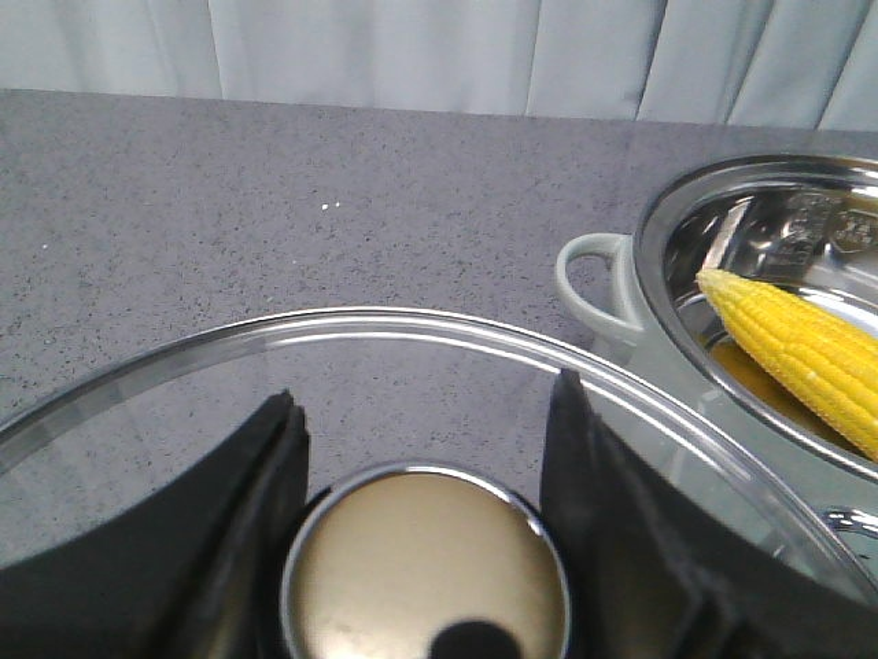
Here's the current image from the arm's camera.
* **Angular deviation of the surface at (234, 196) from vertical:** 90°
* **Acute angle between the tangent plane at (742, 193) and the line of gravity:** 23°
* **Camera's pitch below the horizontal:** 45°
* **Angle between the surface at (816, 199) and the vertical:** 18°
